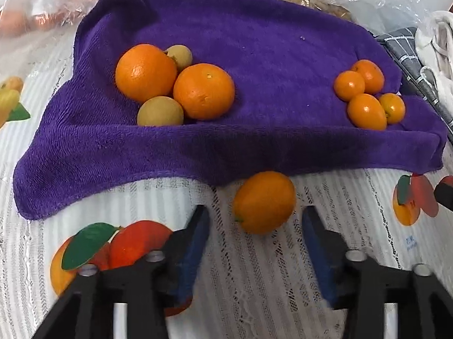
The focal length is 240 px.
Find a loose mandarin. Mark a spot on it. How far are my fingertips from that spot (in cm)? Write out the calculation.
Where the fingertips would meet: pixel (255, 212), depth ≈ 13.1 cm
Loose mandarin: pixel (264, 202), depth ≈ 11.4 cm
Forward = object depth − fingertip depth = 11.4 − 13.1 = -1.7 cm
Right of the fingertips ≈ 0.4 cm
Down from the fingertips ≈ -1.0 cm
Distance = √(forward² + right² + down²) = √((-1.7)² + 0.4² + (-1.0)²) = 2.0 cm
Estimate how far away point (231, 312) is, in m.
0.101
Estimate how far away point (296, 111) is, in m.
0.188
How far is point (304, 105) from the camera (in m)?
0.195
